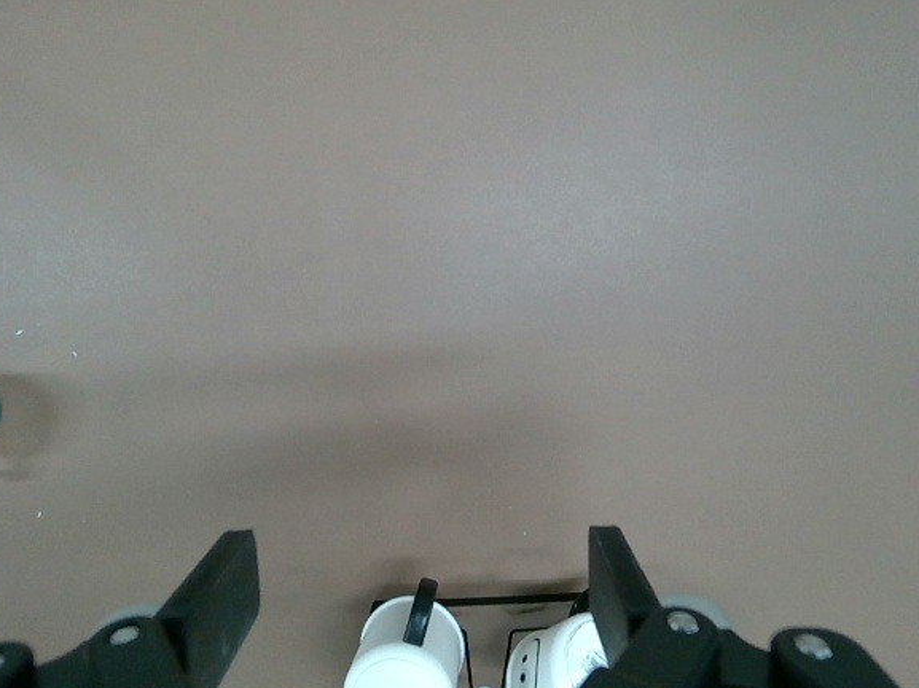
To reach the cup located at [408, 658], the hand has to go left.
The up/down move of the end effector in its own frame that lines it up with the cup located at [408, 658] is 23 centimetres down.
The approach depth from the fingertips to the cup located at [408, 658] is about 28 centimetres.
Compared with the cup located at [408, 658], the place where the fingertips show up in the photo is higher.
